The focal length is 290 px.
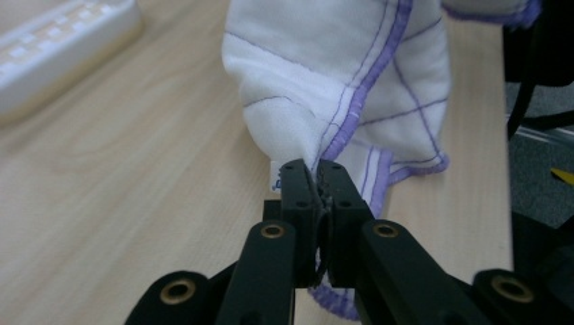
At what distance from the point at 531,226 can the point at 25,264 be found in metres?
0.411

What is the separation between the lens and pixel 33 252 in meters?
0.145

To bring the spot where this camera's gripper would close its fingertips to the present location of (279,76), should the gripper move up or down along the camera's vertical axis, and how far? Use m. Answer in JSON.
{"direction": "up", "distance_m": 0.045}

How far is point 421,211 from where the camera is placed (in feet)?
0.574

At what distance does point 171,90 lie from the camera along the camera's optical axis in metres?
0.220

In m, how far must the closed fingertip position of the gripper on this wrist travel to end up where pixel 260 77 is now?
0.051

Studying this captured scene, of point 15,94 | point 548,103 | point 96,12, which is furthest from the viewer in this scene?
point 548,103

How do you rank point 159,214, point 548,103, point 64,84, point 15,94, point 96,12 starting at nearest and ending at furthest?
point 159,214 → point 15,94 → point 64,84 → point 96,12 → point 548,103

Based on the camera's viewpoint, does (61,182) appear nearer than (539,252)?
Yes

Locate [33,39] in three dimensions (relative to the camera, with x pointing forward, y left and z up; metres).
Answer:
(0.224, 0.195, 0.094)

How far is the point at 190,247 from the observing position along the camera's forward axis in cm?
15.2

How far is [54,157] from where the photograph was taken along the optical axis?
178 millimetres

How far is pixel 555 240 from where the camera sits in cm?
27.9

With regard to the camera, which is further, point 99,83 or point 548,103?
point 548,103

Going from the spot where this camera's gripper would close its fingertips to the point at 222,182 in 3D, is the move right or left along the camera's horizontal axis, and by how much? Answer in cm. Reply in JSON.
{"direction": "left", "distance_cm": 4.8}

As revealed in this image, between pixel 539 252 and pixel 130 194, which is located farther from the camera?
pixel 539 252

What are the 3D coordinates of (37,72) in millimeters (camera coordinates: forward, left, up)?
(194, 166, 60)

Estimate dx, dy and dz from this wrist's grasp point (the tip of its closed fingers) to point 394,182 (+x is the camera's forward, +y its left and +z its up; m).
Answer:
(0.071, -0.058, -0.005)

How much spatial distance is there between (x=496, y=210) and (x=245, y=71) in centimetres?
17.0

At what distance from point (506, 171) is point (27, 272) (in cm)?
28.4

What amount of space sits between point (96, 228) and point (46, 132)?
0.085 m

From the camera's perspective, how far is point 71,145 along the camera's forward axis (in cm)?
18.4

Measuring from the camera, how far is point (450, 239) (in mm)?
166

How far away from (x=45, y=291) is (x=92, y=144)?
89 mm

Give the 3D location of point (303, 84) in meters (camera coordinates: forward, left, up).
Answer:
(0.124, -0.007, 0.033)

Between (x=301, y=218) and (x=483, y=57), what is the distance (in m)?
0.298

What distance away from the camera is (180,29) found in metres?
0.269
